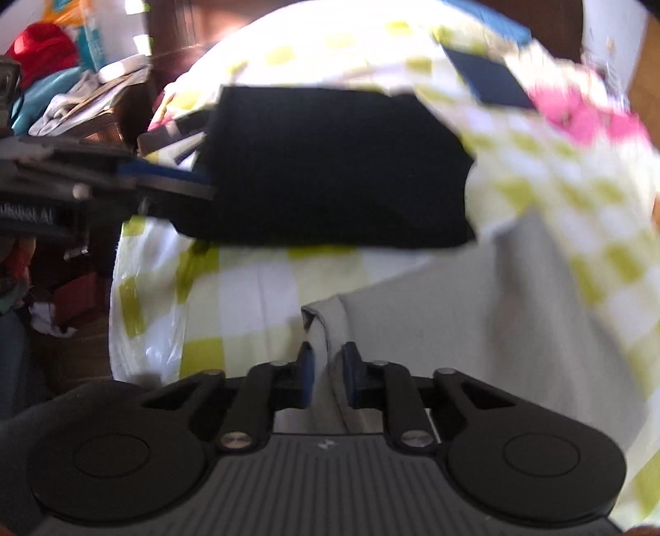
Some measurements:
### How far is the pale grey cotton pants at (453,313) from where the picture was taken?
Roughly 0.160 m.

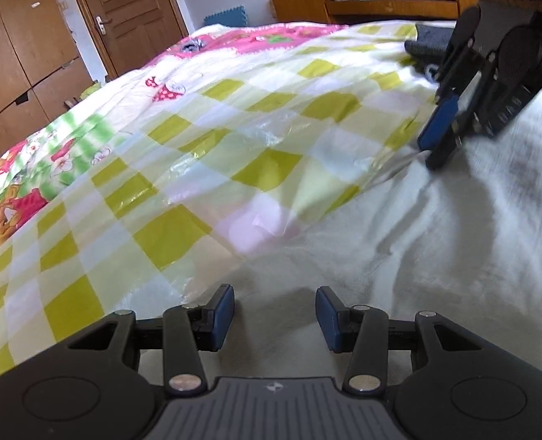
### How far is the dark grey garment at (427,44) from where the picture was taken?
Roughly 0.357 m.

